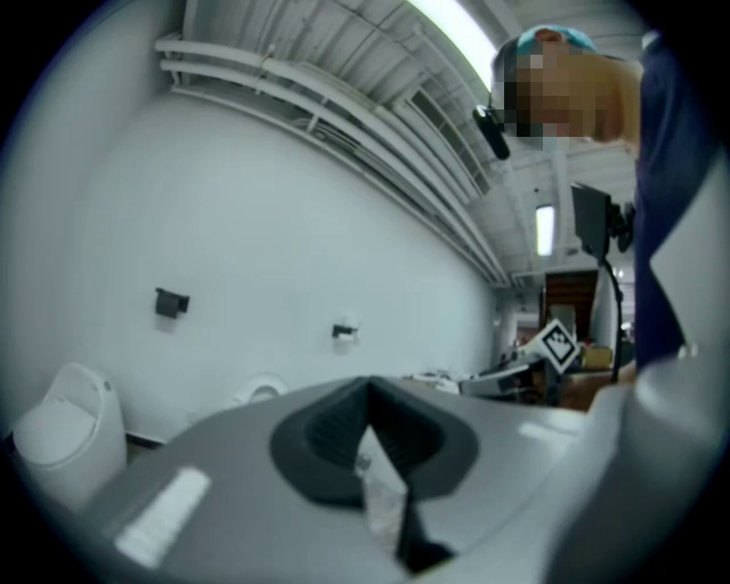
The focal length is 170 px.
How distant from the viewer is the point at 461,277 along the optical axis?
261.0cm

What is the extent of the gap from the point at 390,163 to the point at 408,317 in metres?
1.47

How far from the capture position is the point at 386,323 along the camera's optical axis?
5.112 feet

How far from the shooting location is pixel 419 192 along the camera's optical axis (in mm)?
1650

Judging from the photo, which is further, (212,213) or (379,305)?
(379,305)

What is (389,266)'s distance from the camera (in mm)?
1616

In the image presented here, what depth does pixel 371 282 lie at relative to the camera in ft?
4.84

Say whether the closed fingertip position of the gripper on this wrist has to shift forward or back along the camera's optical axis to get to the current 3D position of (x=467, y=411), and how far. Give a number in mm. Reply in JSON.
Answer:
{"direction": "back", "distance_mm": 49}

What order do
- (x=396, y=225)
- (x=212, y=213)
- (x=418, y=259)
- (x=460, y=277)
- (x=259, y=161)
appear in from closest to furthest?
(x=212, y=213), (x=259, y=161), (x=396, y=225), (x=418, y=259), (x=460, y=277)

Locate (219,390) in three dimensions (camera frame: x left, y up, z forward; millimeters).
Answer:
(865, -589, 755)

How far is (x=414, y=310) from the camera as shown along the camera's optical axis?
181.3 cm

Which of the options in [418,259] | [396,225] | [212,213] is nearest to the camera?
[212,213]

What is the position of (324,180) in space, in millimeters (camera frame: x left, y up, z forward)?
(331, 906, 1239)

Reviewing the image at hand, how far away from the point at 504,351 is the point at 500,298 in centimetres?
198.7

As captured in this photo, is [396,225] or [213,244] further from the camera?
[396,225]

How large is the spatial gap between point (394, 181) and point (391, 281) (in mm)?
1037

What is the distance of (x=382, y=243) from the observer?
1.58 m

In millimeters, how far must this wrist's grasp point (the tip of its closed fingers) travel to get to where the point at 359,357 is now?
1351

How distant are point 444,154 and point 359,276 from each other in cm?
130.8

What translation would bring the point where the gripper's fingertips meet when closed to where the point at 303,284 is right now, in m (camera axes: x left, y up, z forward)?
(0.423, 0.103, 1.019)

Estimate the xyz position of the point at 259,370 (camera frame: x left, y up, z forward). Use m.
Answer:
(0.656, -0.488, 0.916)

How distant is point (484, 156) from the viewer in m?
1.23

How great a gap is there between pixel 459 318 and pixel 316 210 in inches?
97.86

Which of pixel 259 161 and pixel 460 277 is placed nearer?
pixel 259 161

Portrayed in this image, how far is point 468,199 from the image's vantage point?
5.160ft

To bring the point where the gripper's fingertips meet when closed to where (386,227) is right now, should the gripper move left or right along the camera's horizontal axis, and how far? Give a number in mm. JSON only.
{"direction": "right", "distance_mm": 197}

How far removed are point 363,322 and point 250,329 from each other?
837 millimetres
